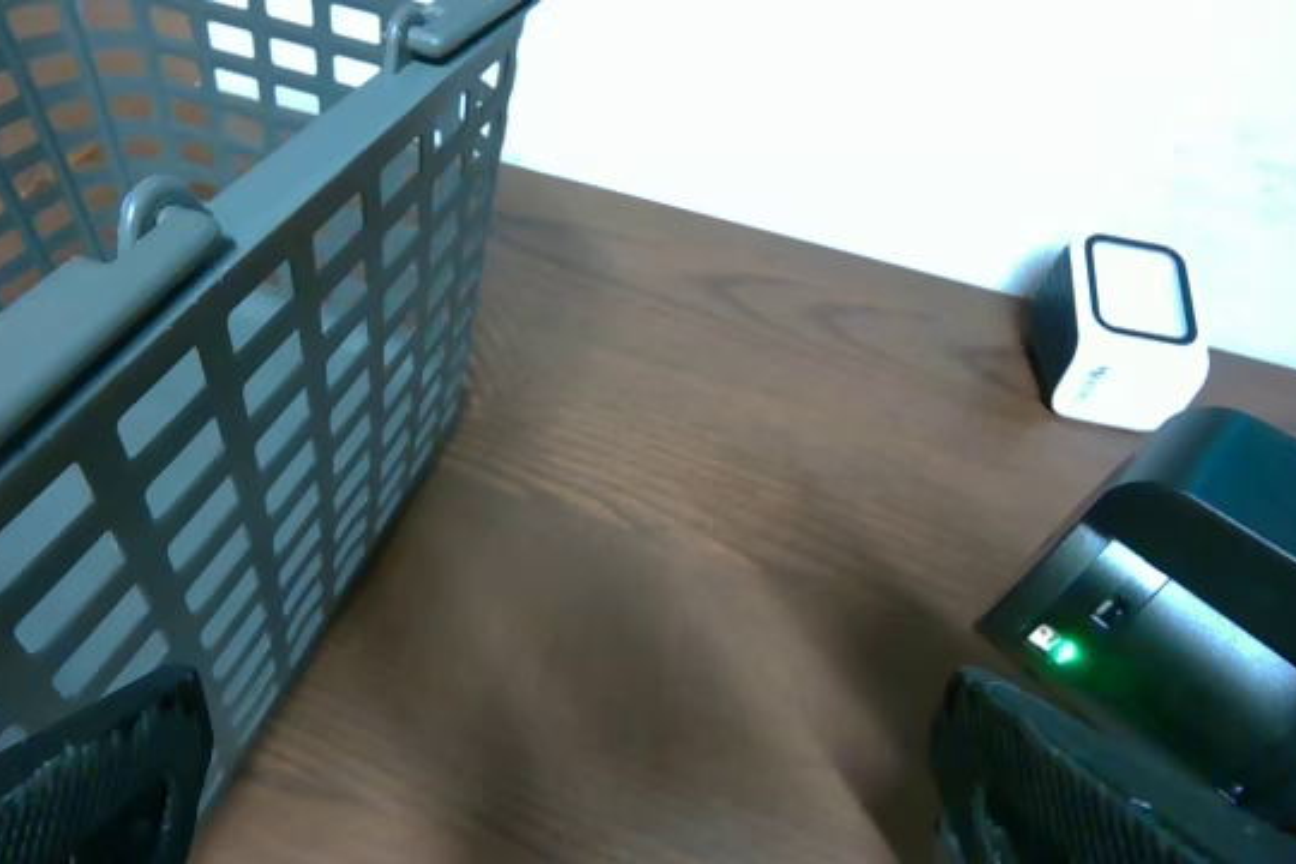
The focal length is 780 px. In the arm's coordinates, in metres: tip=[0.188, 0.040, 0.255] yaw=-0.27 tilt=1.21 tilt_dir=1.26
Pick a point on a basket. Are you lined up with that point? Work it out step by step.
Basket: at (140, 195)
Going straight down, the gripper lands: below the image
Error right in the image ≈ -0.074 m
Error up in the image ≈ 0.078 m
Image right, in the arm's axes = (cos(yaw), sin(yaw)) = (cos(-0.27), sin(-0.27)) = (0.964, -0.267)
Image up, in the arm's axes = (-sin(yaw), cos(yaw)) = (0.267, 0.964)
Move = error right * image right + error up * image up = -0.074 * (0.964, -0.267) + 0.078 * (0.267, 0.964) = (-0.051, 0.095) m
New position = tip + move = (0.188, 0.040) + (-0.051, 0.095) = (0.137, 0.135) m
Distance to move = sqrt((-0.051)^2 + 0.095^2) = 0.108 m
Lined up (within 0.02 m)? 0.108 >= 0.02, so no
